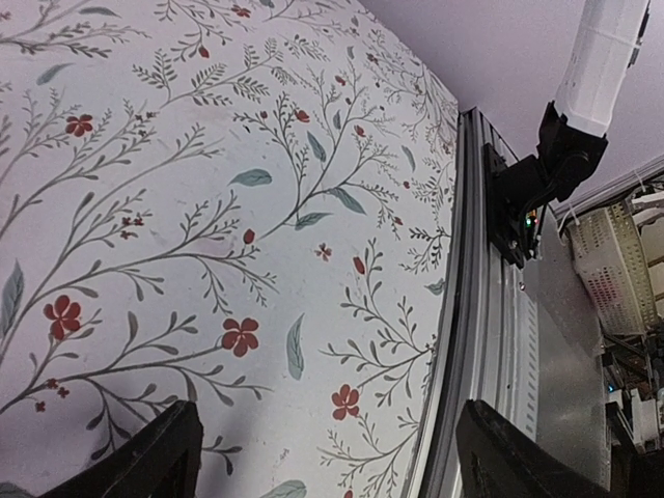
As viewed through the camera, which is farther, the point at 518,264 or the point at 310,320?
the point at 518,264

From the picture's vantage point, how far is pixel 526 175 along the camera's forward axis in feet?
1.195

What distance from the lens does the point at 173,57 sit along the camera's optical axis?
0.179m

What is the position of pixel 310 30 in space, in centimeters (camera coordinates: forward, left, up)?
(29.4, 1.7, 20.2)

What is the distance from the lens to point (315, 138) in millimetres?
230

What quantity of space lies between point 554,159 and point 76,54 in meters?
0.420

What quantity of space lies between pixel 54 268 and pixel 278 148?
0.139 meters

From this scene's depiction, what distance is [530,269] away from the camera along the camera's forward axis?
1.285ft

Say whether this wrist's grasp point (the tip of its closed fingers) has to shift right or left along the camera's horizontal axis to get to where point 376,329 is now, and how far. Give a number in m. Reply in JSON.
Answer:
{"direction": "right", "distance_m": 0.026}

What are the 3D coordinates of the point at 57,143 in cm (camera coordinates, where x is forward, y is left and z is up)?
(12.0, 11.9, 4.4)

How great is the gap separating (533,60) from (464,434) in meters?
0.583

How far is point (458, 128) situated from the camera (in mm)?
461

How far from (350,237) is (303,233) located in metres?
0.034

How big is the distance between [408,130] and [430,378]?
227mm

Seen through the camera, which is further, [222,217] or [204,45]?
[204,45]

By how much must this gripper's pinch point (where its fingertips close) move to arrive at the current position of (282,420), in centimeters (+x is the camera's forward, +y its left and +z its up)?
(4.6, 2.0, -2.5)

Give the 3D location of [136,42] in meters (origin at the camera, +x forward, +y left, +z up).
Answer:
(0.166, 0.114, 0.120)

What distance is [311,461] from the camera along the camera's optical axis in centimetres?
13.8

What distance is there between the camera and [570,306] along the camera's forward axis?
1.541ft

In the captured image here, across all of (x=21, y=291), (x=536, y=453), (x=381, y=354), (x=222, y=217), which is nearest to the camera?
(x=536, y=453)

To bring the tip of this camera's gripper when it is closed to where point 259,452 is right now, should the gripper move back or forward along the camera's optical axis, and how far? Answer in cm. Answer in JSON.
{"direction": "forward", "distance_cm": 3.3}

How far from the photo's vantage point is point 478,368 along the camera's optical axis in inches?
9.56

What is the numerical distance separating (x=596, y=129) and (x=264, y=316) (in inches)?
14.20

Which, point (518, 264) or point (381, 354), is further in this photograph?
point (518, 264)

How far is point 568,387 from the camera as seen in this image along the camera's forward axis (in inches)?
14.12

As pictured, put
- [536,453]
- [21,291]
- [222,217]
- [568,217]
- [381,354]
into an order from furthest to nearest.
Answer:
[568,217] → [381,354] → [222,217] → [21,291] → [536,453]

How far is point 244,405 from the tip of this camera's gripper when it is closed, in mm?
54
